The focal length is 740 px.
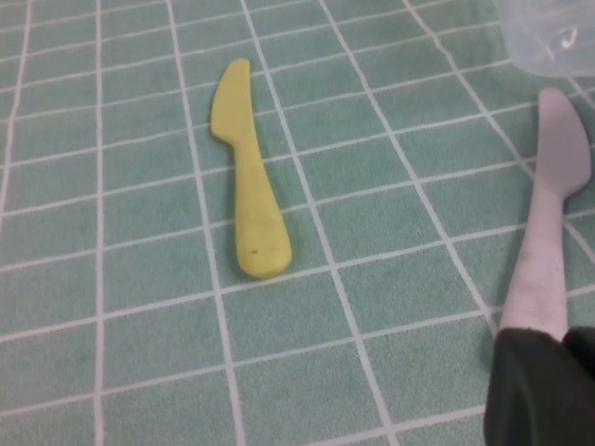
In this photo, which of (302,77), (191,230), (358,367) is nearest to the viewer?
(358,367)

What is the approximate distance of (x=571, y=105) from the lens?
13.79 inches

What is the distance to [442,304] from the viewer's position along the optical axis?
0.893 feet

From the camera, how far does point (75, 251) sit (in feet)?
1.051

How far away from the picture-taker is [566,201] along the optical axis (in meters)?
0.306

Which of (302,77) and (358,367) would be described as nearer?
(358,367)

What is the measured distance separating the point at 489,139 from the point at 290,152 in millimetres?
91

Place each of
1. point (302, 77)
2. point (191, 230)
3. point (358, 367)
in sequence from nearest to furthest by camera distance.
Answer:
1. point (358, 367)
2. point (191, 230)
3. point (302, 77)

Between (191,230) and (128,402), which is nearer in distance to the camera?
(128,402)

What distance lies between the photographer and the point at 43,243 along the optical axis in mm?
326

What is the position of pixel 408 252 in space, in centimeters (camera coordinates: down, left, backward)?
(1.2, -4.4, -29.4)

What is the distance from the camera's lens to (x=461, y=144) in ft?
1.119

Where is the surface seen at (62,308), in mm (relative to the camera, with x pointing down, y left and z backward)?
(34, 94, -296)

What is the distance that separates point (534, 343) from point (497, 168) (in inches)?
8.98

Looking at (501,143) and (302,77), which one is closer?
(501,143)

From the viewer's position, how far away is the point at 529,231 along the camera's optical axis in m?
0.290

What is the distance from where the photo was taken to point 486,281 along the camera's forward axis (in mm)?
278

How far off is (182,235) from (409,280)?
0.100 m

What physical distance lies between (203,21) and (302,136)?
146 mm

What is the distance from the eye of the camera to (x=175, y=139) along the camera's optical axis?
1.224ft

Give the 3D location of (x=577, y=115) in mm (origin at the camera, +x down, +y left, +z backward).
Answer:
(-49, -127, -344)

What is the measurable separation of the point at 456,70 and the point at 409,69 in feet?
0.078

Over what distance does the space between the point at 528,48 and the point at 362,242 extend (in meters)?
0.153
